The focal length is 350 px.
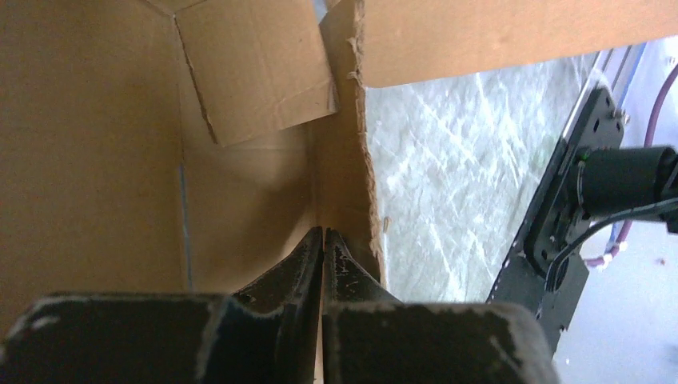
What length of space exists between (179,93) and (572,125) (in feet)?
1.121

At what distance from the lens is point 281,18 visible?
0.126 metres

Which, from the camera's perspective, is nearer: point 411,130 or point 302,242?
point 302,242

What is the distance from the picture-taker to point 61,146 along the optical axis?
0.118 m

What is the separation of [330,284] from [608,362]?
17.78 inches

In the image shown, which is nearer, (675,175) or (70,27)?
(70,27)

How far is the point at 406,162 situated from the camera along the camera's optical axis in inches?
8.41

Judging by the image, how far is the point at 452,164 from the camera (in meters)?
0.236

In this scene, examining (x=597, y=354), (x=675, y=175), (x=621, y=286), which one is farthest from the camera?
(x=621, y=286)

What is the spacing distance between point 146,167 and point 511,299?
277 mm

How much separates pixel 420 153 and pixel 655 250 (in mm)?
440

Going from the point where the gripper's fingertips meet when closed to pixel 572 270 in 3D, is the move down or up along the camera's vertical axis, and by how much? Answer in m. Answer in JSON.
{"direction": "down", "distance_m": 0.055}

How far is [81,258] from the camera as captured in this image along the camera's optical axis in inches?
4.81

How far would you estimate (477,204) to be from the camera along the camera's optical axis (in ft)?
0.828

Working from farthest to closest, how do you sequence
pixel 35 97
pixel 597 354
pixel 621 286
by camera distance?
pixel 621 286, pixel 597 354, pixel 35 97

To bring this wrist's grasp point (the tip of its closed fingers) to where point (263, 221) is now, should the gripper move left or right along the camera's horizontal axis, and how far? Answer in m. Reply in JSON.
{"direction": "left", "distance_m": 0.029}

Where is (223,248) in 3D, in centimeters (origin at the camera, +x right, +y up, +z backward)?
(-5.0, -2.4, -15.1)

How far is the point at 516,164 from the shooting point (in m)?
0.277

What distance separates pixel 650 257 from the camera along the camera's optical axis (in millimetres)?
438

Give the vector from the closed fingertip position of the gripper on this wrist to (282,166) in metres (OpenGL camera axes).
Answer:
(-0.020, 0.030, -0.015)

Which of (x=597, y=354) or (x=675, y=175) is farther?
(x=597, y=354)

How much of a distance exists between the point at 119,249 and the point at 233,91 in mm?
74

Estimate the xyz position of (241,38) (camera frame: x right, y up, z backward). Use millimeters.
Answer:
(-36, 58, -128)

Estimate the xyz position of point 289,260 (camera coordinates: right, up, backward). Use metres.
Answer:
(-0.015, -0.020, -0.104)

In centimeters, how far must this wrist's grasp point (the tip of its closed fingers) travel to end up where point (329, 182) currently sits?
2.6

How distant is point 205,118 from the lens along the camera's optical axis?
0.446ft

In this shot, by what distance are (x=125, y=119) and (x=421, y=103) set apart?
16.4 centimetres
